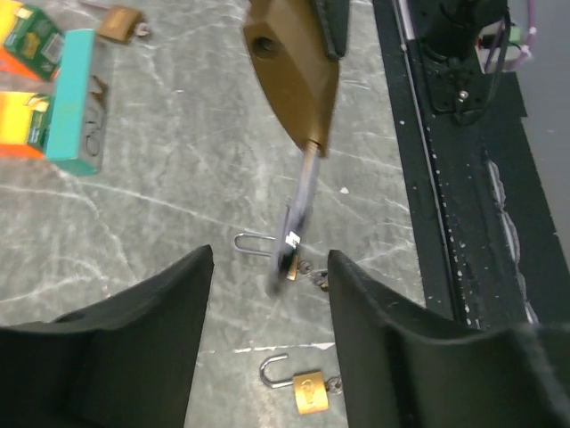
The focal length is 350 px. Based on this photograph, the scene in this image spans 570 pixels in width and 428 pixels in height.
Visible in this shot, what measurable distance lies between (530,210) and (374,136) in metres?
0.20

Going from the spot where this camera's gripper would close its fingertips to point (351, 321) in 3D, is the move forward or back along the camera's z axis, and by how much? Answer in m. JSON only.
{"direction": "back", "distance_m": 0.050}

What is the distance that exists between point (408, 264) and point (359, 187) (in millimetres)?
105

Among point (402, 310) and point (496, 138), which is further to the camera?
point (496, 138)

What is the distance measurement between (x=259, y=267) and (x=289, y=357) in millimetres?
102

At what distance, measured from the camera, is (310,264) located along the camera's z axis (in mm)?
399

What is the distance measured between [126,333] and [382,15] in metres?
0.55

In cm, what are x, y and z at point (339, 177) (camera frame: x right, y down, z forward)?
(6.8, -4.7, 42.6)

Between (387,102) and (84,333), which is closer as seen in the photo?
(84,333)

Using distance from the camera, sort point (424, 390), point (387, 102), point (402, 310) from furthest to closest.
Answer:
1. point (387, 102)
2. point (402, 310)
3. point (424, 390)

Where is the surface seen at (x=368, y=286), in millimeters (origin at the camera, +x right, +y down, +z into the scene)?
(24, 20, 100)

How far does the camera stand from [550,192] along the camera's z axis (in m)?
0.40

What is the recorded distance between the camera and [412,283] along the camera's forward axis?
1.269ft

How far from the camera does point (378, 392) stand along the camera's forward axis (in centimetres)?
7.3

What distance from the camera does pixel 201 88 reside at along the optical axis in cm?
47.5

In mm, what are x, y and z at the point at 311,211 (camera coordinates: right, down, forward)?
(33, -5, 417)

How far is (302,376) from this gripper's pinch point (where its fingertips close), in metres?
0.26

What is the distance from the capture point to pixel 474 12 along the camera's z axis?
36.5cm

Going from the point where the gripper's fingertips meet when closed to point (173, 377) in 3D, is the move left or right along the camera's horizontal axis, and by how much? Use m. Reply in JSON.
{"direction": "left", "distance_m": 0.026}

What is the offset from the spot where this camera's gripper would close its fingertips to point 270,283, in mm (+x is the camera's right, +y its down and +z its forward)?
(-10, 59, 248)

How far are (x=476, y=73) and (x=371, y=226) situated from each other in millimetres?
241

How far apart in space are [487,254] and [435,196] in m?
0.09

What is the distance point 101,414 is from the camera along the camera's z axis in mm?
67

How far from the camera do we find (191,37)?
500 mm

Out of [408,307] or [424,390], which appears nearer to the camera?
[424,390]

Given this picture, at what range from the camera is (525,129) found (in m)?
0.42

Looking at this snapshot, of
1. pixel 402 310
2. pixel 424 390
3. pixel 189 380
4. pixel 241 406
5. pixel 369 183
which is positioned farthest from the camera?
pixel 369 183
